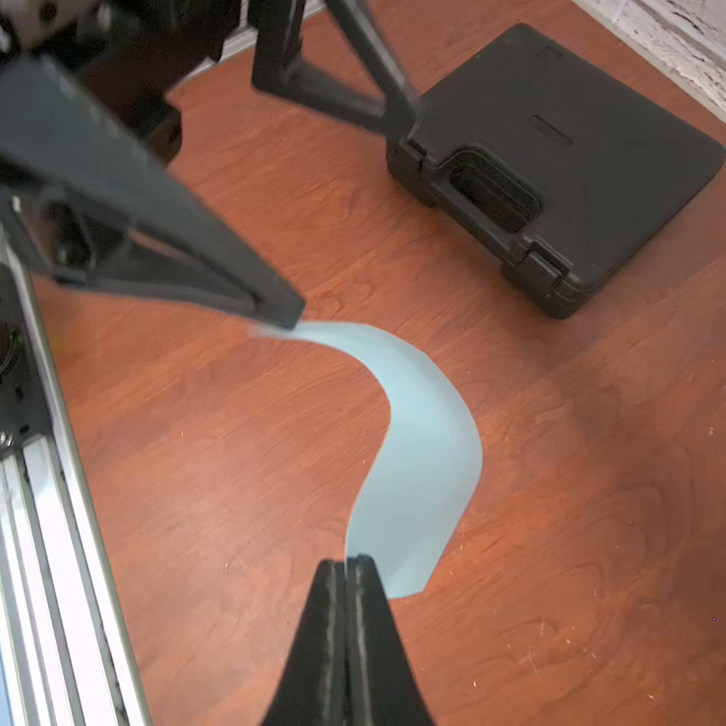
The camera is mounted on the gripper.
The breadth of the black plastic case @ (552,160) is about 22 cm.
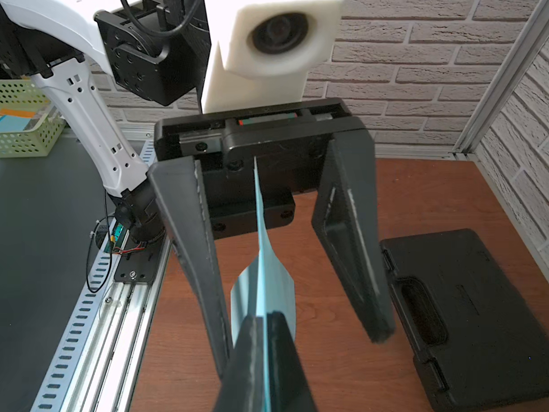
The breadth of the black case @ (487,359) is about 19 cm.
